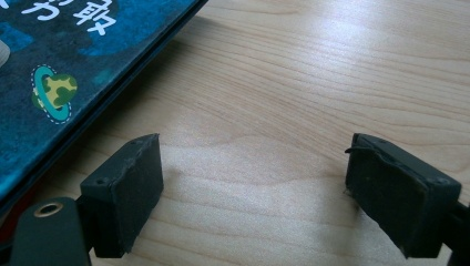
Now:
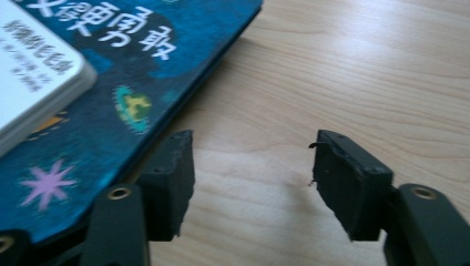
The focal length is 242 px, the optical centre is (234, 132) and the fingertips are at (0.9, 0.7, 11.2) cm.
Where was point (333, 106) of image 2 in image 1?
[308, 92]
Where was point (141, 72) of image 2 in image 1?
[69, 49]
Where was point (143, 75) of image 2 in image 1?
[72, 53]
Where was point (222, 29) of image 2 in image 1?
[174, 1]
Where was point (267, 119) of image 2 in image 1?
[232, 107]
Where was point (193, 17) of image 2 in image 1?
out of view
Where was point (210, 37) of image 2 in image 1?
[159, 9]
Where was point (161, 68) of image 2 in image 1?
[95, 44]
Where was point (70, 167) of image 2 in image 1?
out of view
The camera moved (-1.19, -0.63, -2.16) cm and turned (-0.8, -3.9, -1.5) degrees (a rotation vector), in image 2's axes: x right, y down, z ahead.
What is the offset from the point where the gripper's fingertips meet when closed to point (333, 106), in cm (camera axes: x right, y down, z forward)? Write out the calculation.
Match in image 1: (308, 92)
Lens distortion: small
With the camera's turn undone = (308, 92) rotated by (0.8, 3.9, 1.5) degrees = (328, 90)
Disparity in y = 90 - 106 = -16 px
Pixels from centre = 90 - 132 = -42 px
Depth = (focal length × move down - pixels from centre × move ahead) / disparity = (242 × (-0.63) - (-42) × (-2.16)) / (-16) = (-152.46 - 90.72) / (-16) = -243.18 / (-16) = 15.2 cm
Right of the camera = (x - centre x) × depth / focal length = (333 - 234) × 15.2 / 242 = 6.2 cm
Down from the camera = (y - centre y) × depth / focal length = (106 - 132) × 15.2 / 242 = -1.6 cm
From the fingertips = (right, down, depth) - fingertips = (6.2, -1.6, 15.2) - (0.9, 0.7, 11.2) = (5.3, -2.3, 4.0) cm
Between the fingers? no
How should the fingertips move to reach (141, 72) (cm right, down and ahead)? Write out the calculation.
Match in image 1: (69, 49)
Lens distortion: small
With the camera's turn undone = (69, 49) rotated by (0.8, 3.9, 1.5) degrees = (94, 45)
Disparity in x = 94 - 141 = -47 px
Pixels from centre = 94 - 234 = -140 px
Depth = (focal length × move right - pixels from centre × move ahead) / disparity = (242 × (-1.19) - (-140) × (-2.16)) / (-47) = (-287.98 - 302.4) / (-47) = -590.38 / (-47) = 12.6 cm
Right of the camera = (x - centre x) × depth / focal length = (141 - 234) × 12.6 / 242 = -4.8 cm
Down from the camera = (y - centre y) × depth / focal length = (72 - 132) × 12.6 / 242 = -3.1 cm
From the fingertips = (right, down, depth) - fingertips = (-4.8, -3.1, 12.6) - (0.9, 0.7, 11.2) = (-5.7, -3.8, 1.4) cm
Between the fingers? no
